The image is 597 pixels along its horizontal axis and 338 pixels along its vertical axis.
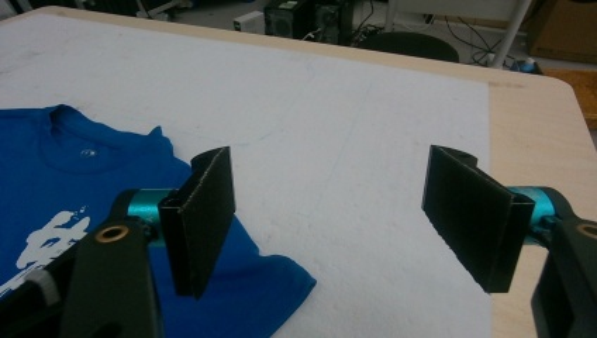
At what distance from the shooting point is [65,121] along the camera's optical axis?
31.3cm

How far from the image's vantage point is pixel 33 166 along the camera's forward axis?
0.275m

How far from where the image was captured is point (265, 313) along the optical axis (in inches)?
7.03

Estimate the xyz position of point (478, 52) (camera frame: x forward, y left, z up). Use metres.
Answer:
(1.776, -1.051, 0.676)

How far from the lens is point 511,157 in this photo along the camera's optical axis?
0.284 m

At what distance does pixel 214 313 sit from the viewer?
18.1cm

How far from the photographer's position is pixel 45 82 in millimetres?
392

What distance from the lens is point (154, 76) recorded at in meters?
0.390

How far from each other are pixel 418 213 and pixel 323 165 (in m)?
0.086

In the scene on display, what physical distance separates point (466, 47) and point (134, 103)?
6.656 ft

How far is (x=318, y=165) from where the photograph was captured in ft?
0.876

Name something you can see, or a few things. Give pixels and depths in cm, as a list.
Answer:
- shirt [72, 185]: 25.8 cm

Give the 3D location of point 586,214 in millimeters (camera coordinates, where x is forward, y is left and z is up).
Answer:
(240, -227, -37)

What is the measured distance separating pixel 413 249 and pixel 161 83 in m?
0.341

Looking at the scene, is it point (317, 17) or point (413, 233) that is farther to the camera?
point (317, 17)

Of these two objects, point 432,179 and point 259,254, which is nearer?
point 432,179

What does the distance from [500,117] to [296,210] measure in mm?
253

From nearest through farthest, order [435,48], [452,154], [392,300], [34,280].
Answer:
[34,280], [452,154], [392,300], [435,48]
